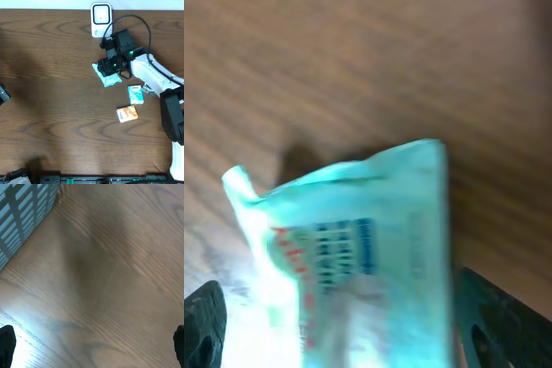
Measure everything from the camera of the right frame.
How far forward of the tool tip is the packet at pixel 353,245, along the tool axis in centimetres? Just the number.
2.3
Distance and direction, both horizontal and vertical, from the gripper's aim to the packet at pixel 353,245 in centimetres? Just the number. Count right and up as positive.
[0.8, 0.4]
